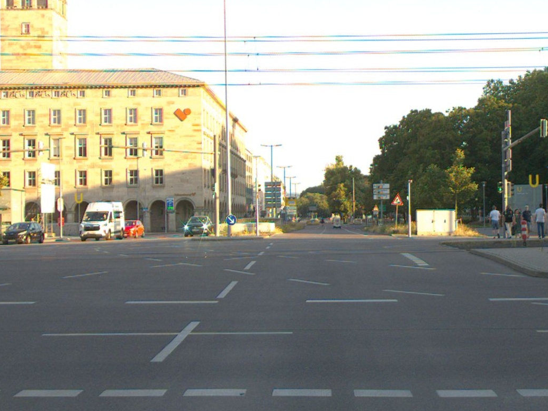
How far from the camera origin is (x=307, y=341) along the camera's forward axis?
9648mm

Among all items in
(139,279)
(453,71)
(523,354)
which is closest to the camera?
(523,354)

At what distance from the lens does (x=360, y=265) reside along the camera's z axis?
20506 millimetres

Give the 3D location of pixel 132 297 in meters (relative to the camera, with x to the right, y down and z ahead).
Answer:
(-2.40, 1.50, 14.77)

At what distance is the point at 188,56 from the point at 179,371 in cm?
2244

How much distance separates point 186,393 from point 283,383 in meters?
0.85

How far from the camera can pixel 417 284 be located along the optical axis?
52.3 ft

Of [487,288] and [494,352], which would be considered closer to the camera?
[494,352]

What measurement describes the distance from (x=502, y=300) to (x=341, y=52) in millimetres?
17920

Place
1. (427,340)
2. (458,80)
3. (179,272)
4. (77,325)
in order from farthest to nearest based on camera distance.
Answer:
(458,80)
(179,272)
(77,325)
(427,340)

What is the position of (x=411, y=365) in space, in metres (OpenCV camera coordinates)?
(1.33, 1.47, 8.21)

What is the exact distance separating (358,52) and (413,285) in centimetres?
1550

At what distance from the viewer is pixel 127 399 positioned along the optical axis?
7.04 metres

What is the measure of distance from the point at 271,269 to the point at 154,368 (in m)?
12.1

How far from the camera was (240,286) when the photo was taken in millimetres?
16456

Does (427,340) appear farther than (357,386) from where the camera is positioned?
Yes

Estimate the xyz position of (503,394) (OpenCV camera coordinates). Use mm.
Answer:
(1882, 1482, 6906)

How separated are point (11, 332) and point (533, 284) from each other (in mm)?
9241

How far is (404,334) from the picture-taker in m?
10.1

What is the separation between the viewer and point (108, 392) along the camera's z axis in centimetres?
723

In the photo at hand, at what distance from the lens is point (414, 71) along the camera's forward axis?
88.9ft

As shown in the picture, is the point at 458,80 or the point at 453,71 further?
the point at 458,80

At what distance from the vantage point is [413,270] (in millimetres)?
18759
